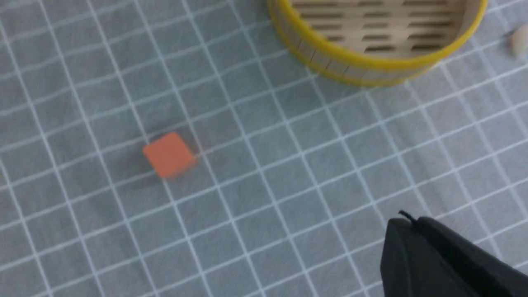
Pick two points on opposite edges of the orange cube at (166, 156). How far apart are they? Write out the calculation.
Actual size ≈ 3.7 cm
Edge pixels: (153, 166), (185, 144)
Size in the image = √((185 − 153)² + (166 − 144)²) = 39 px
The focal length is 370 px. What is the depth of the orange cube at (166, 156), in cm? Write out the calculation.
Depth = focal length × actual size / size in the image = 370 × 3.7 / 39 = 35.1 cm
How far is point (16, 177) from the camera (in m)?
0.378
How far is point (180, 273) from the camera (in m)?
0.372
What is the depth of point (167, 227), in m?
0.378
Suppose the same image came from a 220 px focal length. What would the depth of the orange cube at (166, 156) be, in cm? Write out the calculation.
Depth = focal length × actual size / size in the image = 220 × 3.7 / 39 = 20.9 cm
